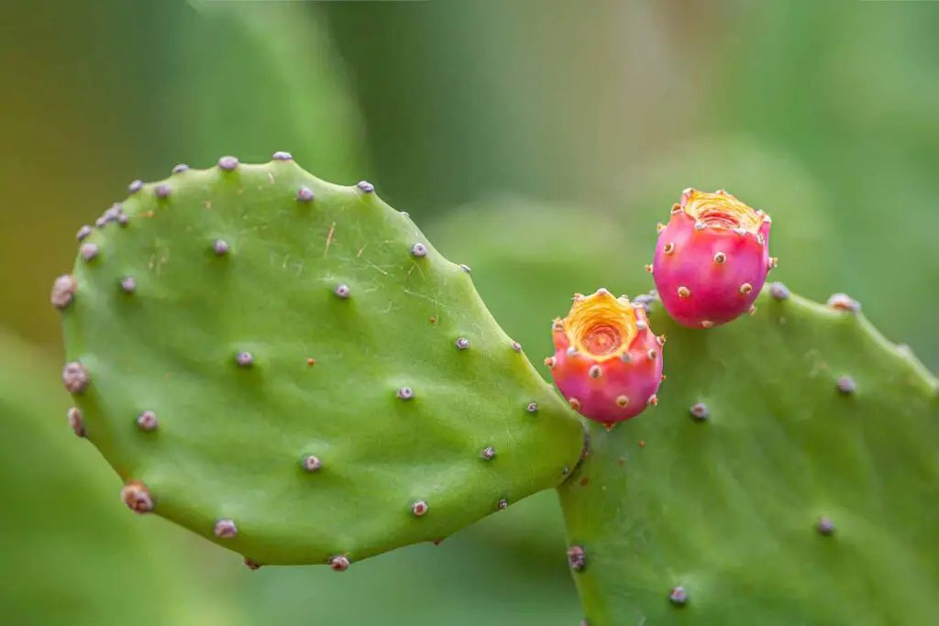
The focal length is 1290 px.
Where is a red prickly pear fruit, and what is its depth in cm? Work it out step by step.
Position in the image: (711, 259)
Edge pixels: (693, 326), (729, 193)
Apparent size = sqrt((729 - 693)**2 + (326 - 193)**2) = 138 px
True size ~ 4.2 cm
Depth = focal length * true size / apparent size = 1290 * 4.2 / 138 = 39.3 cm
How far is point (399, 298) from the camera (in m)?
0.390
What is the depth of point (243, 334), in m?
0.374
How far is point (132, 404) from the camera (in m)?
0.360
